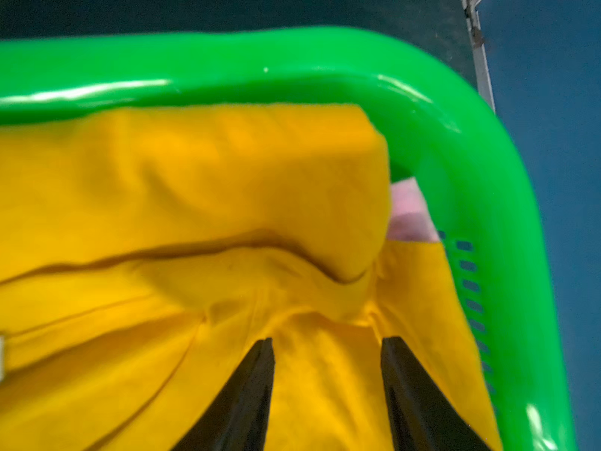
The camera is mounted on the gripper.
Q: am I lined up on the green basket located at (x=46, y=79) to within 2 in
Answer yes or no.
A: no
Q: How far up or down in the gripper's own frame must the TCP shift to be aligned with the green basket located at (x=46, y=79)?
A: Move 88 mm up.
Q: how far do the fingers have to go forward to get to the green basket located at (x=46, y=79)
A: Estimated 14 mm.
